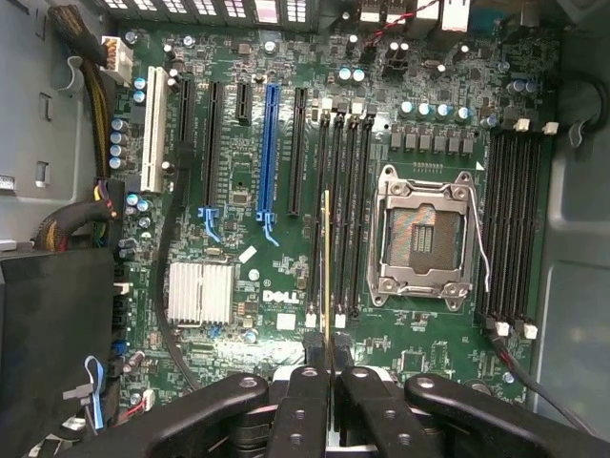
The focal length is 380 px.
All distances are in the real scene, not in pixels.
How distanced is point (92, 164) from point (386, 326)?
0.242 metres

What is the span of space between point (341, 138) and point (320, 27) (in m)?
0.083

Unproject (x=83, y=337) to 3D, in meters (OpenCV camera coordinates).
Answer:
(-0.131, 0.061, 0.220)

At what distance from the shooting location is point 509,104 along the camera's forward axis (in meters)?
0.274

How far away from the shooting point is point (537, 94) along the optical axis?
274mm

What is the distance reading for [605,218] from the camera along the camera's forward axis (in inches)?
9.00

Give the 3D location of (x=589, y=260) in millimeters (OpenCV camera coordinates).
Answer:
(182, 17, 237)

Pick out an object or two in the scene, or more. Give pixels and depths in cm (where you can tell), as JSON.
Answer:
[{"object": "silver heatsink", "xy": [200, 291], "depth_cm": 27.0}, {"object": "open processor socket", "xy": [419, 235], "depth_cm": 27.4}, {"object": "ram", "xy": [328, 278]}]

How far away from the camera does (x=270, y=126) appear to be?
0.880 feet

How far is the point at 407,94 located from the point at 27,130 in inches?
9.49

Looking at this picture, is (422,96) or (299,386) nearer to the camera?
(299,386)

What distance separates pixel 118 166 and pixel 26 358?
5.50 inches

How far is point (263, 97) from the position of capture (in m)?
0.272

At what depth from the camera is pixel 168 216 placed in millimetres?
261

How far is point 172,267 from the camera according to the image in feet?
0.882

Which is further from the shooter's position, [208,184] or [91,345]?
[208,184]

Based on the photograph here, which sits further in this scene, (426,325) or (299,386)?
(426,325)

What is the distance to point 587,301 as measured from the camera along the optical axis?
0.774ft
